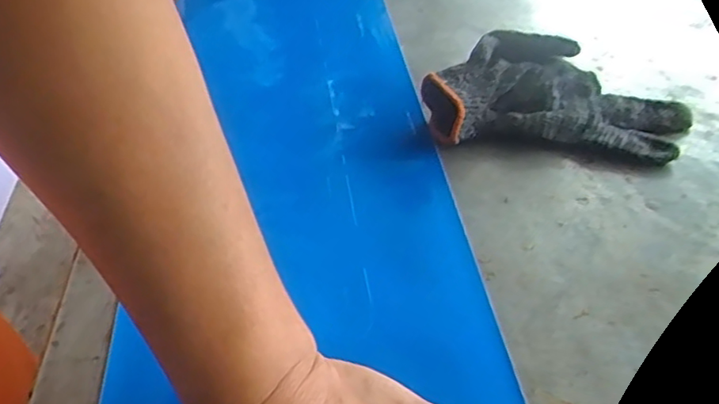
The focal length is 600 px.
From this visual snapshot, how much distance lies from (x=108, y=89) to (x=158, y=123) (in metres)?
0.020

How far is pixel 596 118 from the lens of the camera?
419 millimetres

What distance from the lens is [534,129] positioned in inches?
16.24

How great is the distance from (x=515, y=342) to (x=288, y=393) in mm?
129

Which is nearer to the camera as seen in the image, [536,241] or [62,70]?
[62,70]

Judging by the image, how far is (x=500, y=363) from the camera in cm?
29.5

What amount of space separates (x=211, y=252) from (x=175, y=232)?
15mm

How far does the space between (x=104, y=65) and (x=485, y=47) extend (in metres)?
0.294

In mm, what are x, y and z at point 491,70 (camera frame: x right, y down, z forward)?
(92, -92, 422)

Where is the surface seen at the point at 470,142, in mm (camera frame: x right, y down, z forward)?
(78, -41, 422)

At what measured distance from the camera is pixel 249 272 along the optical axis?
23.5 cm

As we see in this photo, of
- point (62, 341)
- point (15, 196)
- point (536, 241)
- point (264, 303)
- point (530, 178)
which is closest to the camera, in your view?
point (264, 303)

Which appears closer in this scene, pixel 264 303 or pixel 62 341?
pixel 264 303

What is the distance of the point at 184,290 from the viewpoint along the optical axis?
0.218 m

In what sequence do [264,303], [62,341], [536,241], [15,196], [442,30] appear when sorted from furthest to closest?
[15,196]
[442,30]
[536,241]
[62,341]
[264,303]

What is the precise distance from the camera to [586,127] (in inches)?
16.23

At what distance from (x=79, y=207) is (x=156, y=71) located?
5.7 centimetres

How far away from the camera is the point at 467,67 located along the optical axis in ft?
1.382

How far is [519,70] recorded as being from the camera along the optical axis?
42.9cm

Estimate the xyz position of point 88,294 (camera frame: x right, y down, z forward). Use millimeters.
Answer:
(-155, 53, 344)

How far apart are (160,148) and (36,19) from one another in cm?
5.6

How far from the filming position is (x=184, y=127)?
22.2 centimetres

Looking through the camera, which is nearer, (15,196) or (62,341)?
(62,341)
